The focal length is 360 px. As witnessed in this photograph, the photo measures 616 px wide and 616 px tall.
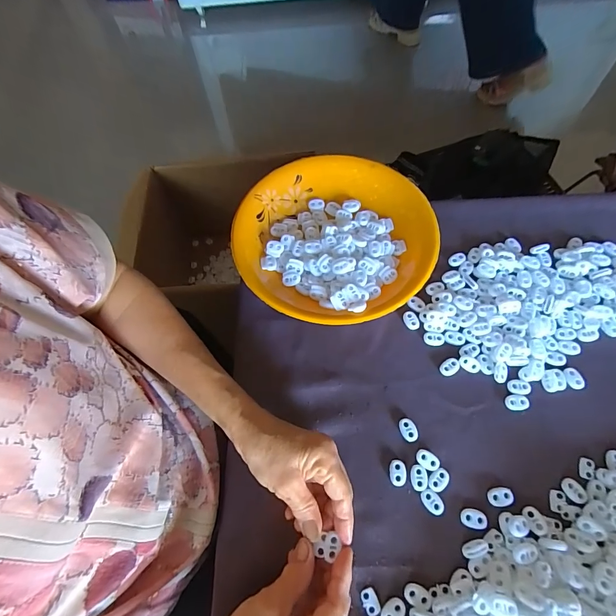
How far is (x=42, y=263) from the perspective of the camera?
0.252 metres

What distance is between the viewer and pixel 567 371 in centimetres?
38.5

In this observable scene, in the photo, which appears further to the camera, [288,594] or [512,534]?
[512,534]

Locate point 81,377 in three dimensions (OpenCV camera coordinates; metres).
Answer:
(-0.158, 0.048, 0.251)

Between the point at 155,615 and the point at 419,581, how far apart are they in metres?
0.243

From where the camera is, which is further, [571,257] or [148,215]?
[148,215]

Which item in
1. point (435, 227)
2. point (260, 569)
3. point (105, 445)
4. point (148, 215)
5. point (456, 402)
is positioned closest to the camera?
point (105, 445)

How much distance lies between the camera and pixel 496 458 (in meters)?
0.354

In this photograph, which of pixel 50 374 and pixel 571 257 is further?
pixel 571 257

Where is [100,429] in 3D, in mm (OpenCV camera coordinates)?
(-150, 88, 262)

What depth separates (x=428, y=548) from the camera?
0.324 metres

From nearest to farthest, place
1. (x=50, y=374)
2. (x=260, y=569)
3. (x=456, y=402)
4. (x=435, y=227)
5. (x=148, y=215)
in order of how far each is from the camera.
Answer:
(x=50, y=374), (x=260, y=569), (x=456, y=402), (x=435, y=227), (x=148, y=215)

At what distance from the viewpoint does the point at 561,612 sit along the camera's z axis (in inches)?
11.16

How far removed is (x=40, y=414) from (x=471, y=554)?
1.147 ft

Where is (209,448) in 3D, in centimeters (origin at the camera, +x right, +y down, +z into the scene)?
(-10.1, 14.4, 37.2)

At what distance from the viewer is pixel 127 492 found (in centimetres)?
28.1

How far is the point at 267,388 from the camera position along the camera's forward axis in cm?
38.7

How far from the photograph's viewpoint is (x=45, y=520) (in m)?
0.213

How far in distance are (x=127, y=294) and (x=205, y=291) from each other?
326 mm

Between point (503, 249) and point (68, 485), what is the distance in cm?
49.0

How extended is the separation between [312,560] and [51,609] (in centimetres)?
17.9

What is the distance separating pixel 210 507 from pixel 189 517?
24 mm

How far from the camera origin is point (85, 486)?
9.42 inches
